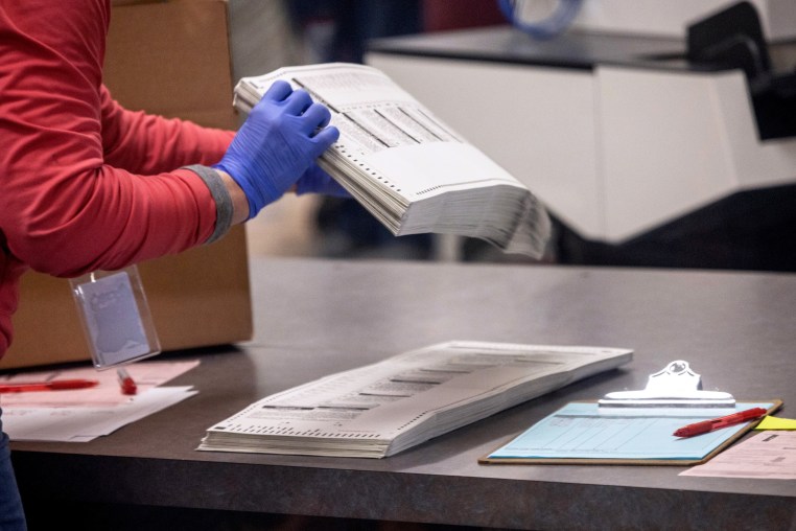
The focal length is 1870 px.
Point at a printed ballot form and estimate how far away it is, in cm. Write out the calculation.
Position in the image: (405, 397)
Opposite edges: (199, 447), (628, 350)
Size in the image = sqrt((628 - 199)**2 + (447 - 350)**2) = 440 px
True size ~ 43.8 cm
Distance = focal length * true size / size in the image = 1870 * 43.8 / 440 = 186.2 cm
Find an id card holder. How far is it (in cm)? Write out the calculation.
Position in the image: (115, 317)
Opposite edges: (98, 271), (131, 362)
Size in the image = sqrt((131 - 98)**2 + (362 - 271)**2) = 97 px
True size ~ 10.5 cm
Distance = focal length * true size / size in the image = 1870 * 10.5 / 97 = 202.4 cm
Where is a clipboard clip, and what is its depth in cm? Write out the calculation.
Position in the image: (670, 391)
Opposite edges: (598, 400), (730, 394)
Size in the image = sqrt((730 - 598)**2 + (400 - 394)**2) = 132 px
True size ~ 12.9 cm
Distance = focal length * true size / size in the image = 1870 * 12.9 / 132 = 182.8 cm
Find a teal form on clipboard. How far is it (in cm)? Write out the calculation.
Position in the image: (633, 425)
Opposite edges: (478, 461), (779, 400)
Size in the image = sqrt((779 - 478)**2 + (461 - 400)**2) = 307 px
True size ~ 28.8 cm
Distance = focal length * true size / size in the image = 1870 * 28.8 / 307 = 175.4 cm
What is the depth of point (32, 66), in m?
1.671
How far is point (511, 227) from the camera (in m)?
1.983
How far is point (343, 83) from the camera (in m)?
1.989
